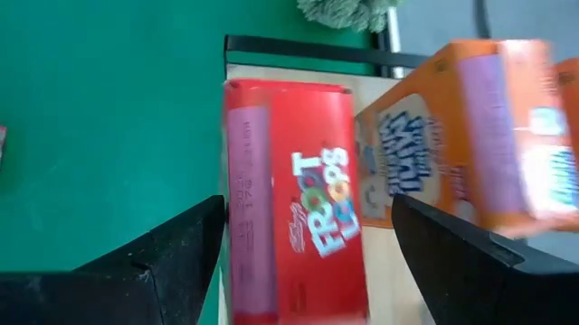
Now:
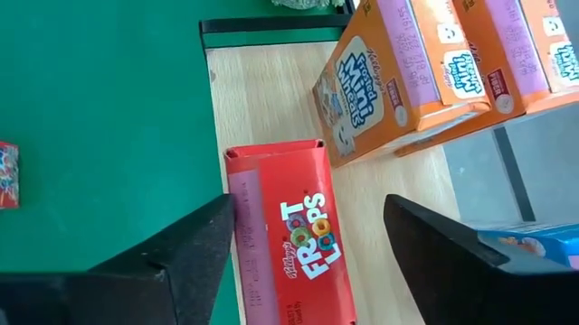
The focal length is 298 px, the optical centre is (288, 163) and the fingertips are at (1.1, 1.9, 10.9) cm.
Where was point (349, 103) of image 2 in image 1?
[388, 166]
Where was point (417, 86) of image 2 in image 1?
[497, 184]
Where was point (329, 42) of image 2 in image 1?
[365, 78]
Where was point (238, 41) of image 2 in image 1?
[264, 60]
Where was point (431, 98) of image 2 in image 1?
[512, 204]
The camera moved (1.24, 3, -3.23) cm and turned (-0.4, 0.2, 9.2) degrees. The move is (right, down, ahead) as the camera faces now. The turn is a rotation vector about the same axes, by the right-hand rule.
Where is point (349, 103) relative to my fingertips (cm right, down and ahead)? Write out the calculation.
Match in image 1: (388, 166)
Lens distortion: small
Without the rotation = (388, 166) rotated by (0.4, -0.2, -9.2) degrees = (386, 148)
Disparity in y = 148 - 103 = 45 px
Pixels from centre = 148 - 163 = -15 px
Depth = (focal length * move down - pixels from centre * move ahead) / disparity = (298 * 3 - (-15) * (-3.23)) / 45 = (894 - 48.45) / 45 = 845.55 / 45 = 18.8 cm
Right of the camera = (x - centre x) * depth / focal length = (349 - 288) * 18.8 / 298 = 3.8 cm
Down from the camera = (y - centre y) * depth / focal length = (103 - 163) * 18.8 / 298 = -3.8 cm
From the fingertips = (right, down, depth) - fingertips = (3.8, -3.8, 18.8) - (1.1, 1.9, 10.9) = (2.7, -5.7, 7.9) cm
Would the fingertips close on that exact spot? no
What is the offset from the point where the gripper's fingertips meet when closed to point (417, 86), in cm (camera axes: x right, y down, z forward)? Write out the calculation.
Match in image 1: (497, 184)
Lens distortion: small
Without the rotation = (497, 184) rotated by (0.4, -0.2, -9.2) degrees = (496, 148)
Disparity in x = 496 - 417 = 79 px
Pixels from centre = 496 - 288 = 208 px
Depth = (focal length * move right - pixels from centre * move ahead) / disparity = (298 * 1.24 - 208 * (-3.23)) / 79 = (369.52 - (-671.84)) / 79 = 1041.36 / 79 = 13.2 cm
Right of the camera = (x - centre x) * depth / focal length = (417 - 288) * 13.2 / 298 = 5.7 cm
Down from the camera = (y - centre y) * depth / focal length = (86 - 163) * 13.2 / 298 = -3.4 cm
From the fingertips = (right, down, depth) - fingertips = (5.7, -3.4, 13.2) - (1.1, 1.9, 10.9) = (4.6, -5.3, 2.3) cm
Would the fingertips close on that exact spot? no
